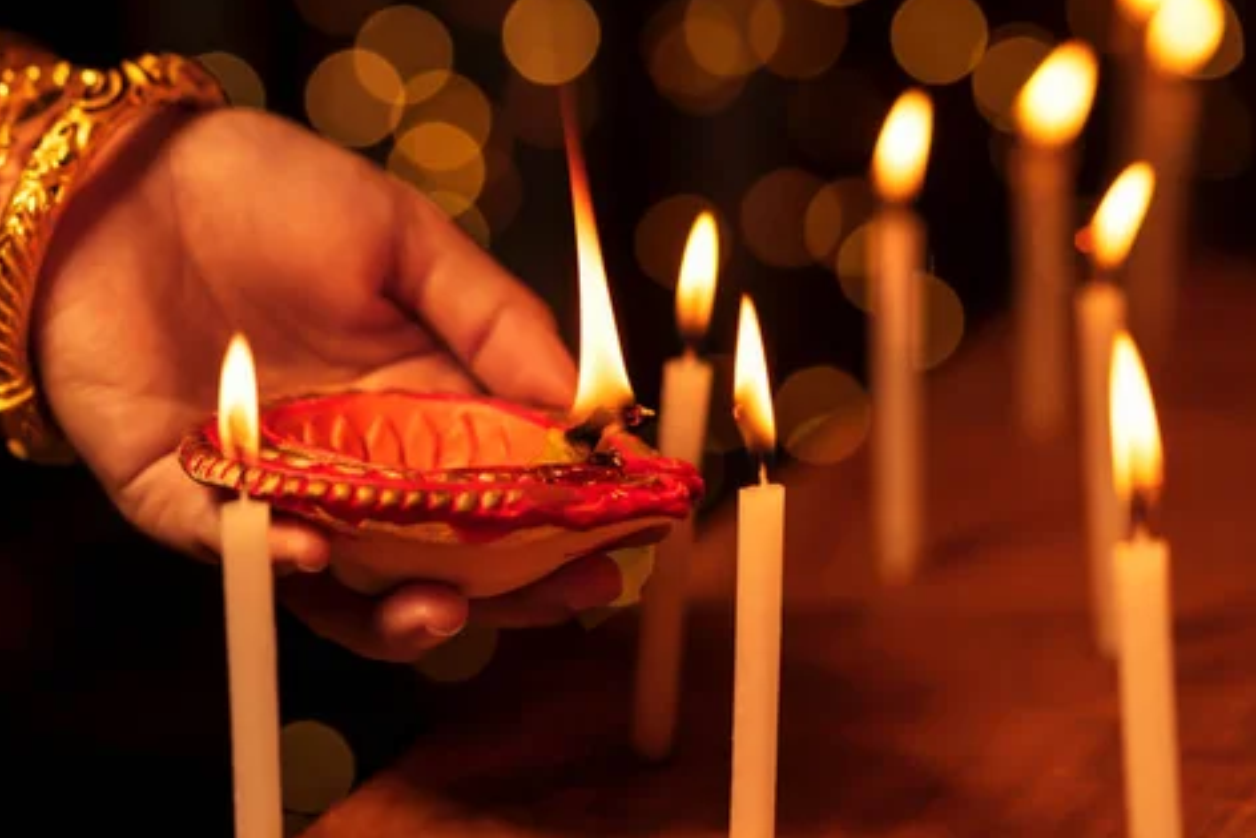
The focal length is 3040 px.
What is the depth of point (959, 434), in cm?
74.9
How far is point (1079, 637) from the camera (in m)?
0.59
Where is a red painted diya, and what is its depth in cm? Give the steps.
Location: (451, 488)
Edge pixels: (179, 456), (690, 509)
Size in pixels = sqrt((690 - 179)**2 + (509 - 456)**2) = 514 px
Actual size ~ 8.0 cm
Distance = focal length * actual size / size in pixels = 3040 * 8.0 / 514 = 47.3 cm
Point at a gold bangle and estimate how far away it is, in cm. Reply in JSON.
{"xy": [41, 222], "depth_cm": 55.1}
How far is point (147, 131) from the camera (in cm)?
58.6
